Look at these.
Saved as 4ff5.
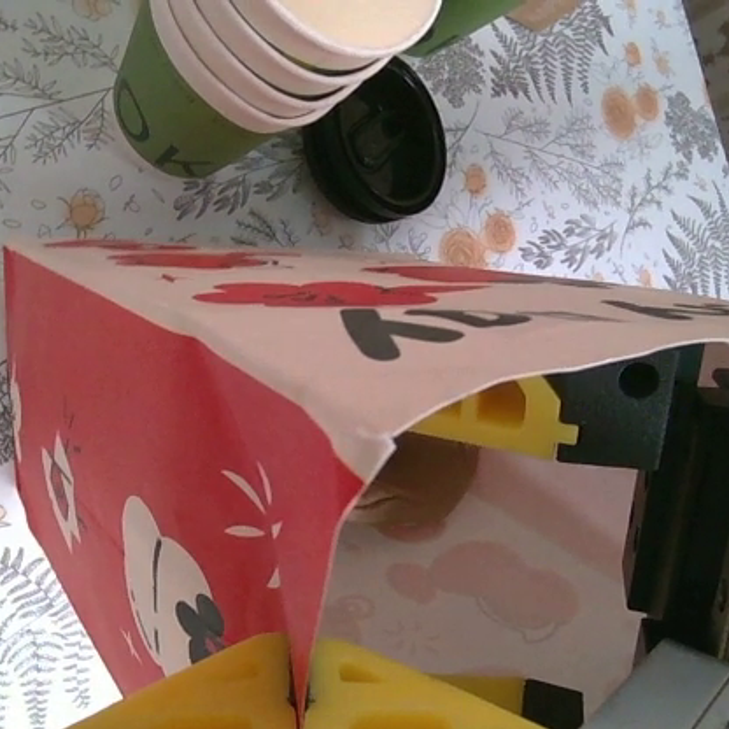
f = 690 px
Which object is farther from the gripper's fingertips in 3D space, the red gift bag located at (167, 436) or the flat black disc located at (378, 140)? The flat black disc.
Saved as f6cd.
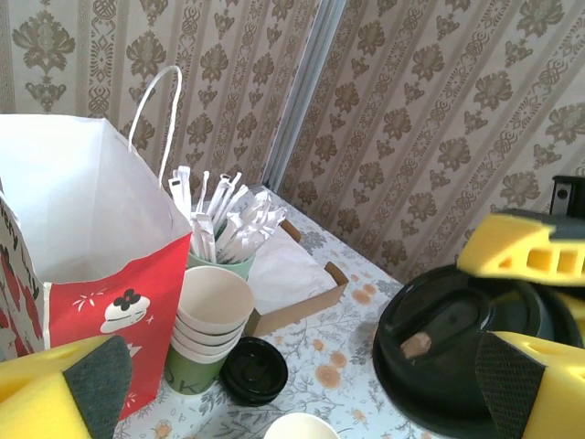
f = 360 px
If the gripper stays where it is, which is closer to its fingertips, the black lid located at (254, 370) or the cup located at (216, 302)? The cup.
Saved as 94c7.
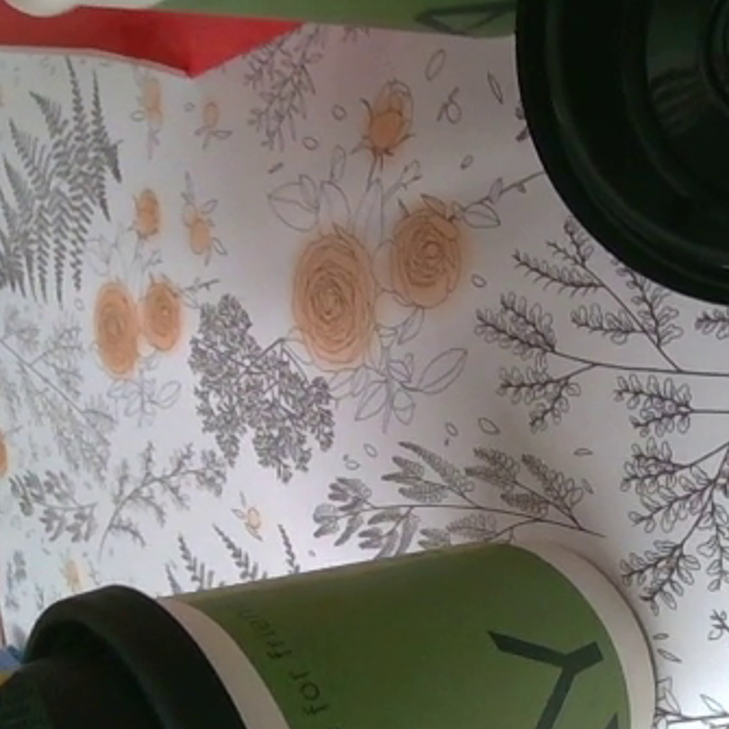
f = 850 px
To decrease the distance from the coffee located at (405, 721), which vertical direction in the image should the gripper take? Down.
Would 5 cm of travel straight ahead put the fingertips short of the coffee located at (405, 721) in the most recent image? No.
